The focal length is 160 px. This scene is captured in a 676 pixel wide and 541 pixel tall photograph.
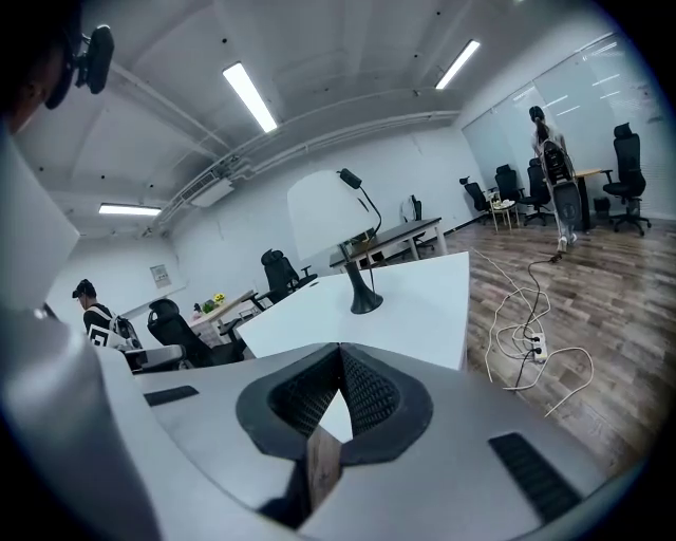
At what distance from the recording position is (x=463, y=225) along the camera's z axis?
336.6 centimetres

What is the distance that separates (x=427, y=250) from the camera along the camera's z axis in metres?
3.017

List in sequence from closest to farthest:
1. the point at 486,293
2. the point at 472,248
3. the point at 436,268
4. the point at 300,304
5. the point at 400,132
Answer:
the point at 436,268 → the point at 300,304 → the point at 486,293 → the point at 472,248 → the point at 400,132

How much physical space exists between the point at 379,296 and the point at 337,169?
140.80 inches

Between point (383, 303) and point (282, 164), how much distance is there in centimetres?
398.1

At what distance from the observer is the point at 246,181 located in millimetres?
3264

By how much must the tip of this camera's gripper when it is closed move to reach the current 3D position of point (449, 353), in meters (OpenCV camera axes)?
(0.174, 0.081, 0.091)

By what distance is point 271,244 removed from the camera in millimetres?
3465

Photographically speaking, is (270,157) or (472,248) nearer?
(472,248)

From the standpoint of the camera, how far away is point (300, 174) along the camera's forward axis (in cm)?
326.6

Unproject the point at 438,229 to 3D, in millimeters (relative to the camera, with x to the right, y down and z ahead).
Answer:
(1019, -366, 1474)

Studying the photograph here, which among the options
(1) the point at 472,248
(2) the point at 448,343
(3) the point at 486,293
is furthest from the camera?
(1) the point at 472,248

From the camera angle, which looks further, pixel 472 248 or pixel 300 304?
pixel 472 248

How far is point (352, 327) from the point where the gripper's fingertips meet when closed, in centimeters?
30.4

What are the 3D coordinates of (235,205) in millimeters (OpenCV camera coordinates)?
(-2542, -1452, 3345)

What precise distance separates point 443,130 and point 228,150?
5.181 meters

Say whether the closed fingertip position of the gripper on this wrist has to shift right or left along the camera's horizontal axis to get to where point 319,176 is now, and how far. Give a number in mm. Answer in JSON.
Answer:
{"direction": "left", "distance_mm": 40}

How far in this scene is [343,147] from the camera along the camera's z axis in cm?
317.6

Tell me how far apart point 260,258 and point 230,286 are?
1.163 meters

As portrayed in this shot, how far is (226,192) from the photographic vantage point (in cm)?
310.6

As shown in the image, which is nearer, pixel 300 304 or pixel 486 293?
pixel 300 304

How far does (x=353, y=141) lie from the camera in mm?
3151

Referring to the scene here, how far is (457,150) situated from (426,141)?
93.8 centimetres

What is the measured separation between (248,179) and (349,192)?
360.6 centimetres

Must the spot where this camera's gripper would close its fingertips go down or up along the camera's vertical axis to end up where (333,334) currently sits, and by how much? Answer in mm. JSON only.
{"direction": "down", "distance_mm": 125}

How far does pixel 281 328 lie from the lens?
55.3 cm

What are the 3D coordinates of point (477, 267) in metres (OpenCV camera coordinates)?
(1.735, 0.032, 1.644)
